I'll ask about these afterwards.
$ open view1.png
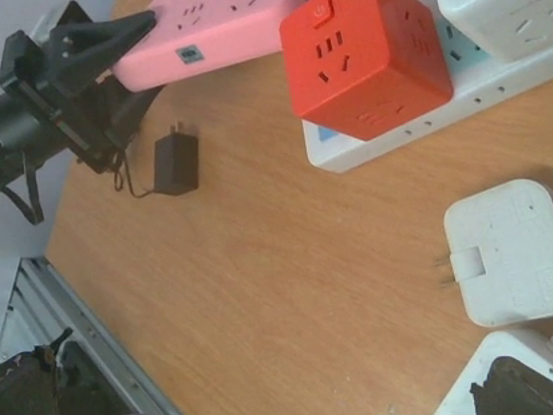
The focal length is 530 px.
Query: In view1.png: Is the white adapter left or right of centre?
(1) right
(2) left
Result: 1
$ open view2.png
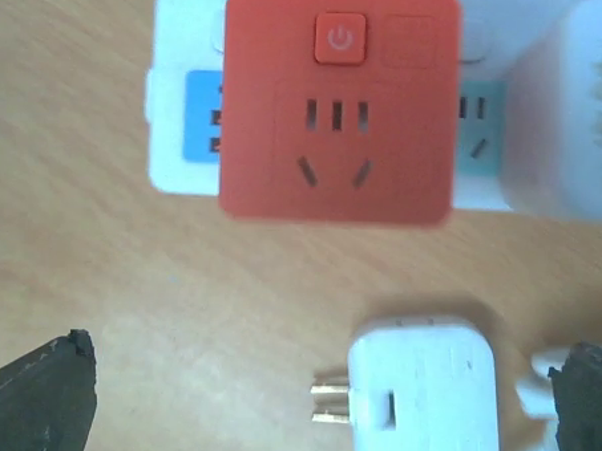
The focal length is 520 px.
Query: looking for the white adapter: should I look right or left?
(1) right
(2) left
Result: 1
